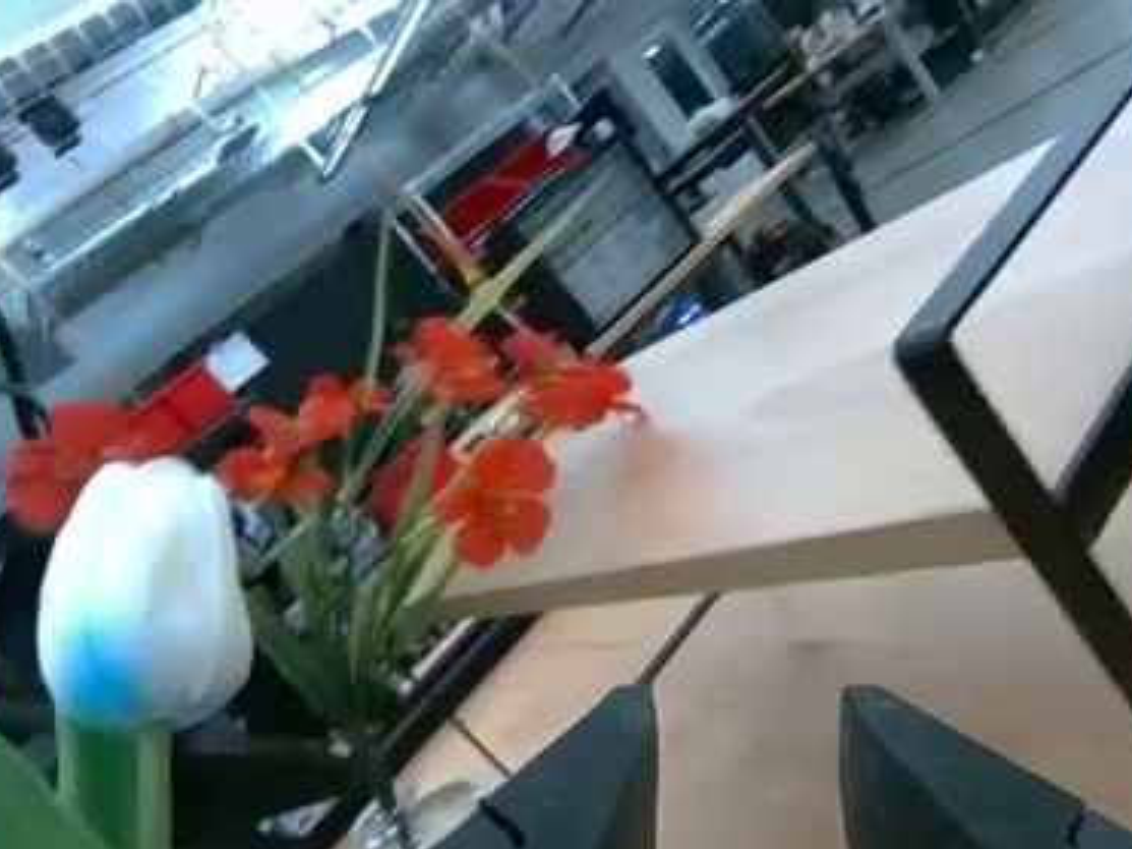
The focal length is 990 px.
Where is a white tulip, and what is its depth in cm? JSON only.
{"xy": [141, 612], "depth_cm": 15.9}
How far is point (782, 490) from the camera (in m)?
0.23
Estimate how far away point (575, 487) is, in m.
0.38
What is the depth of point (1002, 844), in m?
0.07
